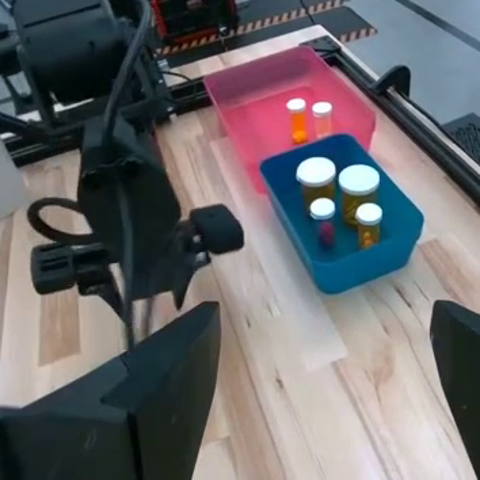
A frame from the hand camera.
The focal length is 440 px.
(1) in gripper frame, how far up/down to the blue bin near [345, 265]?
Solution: For the arm to point straight at the blue bin near [345, 265], its up/down shift in the gripper's own frame is 12.8 cm down.
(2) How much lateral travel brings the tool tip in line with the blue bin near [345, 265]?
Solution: Close to 5.8 cm right.
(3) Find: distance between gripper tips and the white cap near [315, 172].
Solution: approx 43.8 cm
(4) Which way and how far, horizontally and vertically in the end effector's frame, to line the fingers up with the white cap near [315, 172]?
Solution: The gripper should go 3.5 cm right and 5.8 cm down.
